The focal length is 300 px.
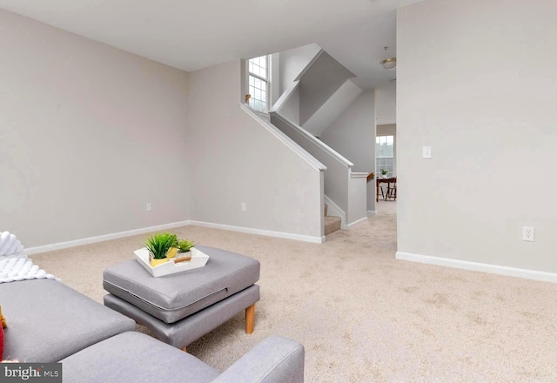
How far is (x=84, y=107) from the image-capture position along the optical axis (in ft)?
11.7

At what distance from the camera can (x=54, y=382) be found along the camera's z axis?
0.58 meters

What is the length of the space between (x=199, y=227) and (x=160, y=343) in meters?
3.89

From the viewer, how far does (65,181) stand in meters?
3.43

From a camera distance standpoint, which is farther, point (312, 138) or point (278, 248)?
point (312, 138)

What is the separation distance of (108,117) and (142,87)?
2.23ft

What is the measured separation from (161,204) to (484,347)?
415cm

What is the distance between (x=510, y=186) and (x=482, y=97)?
31.0 inches

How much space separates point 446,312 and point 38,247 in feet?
12.6

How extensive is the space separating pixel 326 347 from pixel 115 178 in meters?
3.51

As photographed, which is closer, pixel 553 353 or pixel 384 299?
pixel 553 353

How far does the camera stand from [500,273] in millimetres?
2543

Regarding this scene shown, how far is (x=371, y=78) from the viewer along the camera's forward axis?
5465 millimetres

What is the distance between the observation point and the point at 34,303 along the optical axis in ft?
3.49

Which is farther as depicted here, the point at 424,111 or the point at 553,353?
the point at 424,111

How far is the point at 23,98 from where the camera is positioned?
10.1 feet

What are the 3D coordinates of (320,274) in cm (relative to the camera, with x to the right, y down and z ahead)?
(36, 71, 256)

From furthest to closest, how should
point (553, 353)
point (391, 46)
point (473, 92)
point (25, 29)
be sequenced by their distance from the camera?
1. point (391, 46)
2. point (25, 29)
3. point (473, 92)
4. point (553, 353)

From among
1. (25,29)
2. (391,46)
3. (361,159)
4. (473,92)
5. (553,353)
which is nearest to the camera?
(553,353)

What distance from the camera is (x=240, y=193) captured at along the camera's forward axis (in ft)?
14.4

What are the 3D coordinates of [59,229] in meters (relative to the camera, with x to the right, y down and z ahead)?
(-2.46, 0.43, 3.38)

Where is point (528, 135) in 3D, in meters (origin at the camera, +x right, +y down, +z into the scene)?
(2.02, -0.45, 2.43)

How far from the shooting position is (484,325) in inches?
66.7
